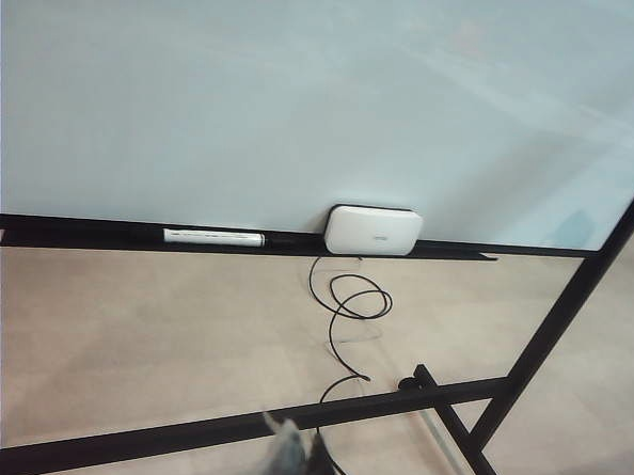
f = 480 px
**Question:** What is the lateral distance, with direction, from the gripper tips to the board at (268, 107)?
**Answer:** Left 7.7 cm

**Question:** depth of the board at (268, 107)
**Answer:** Approx. 48.3 cm

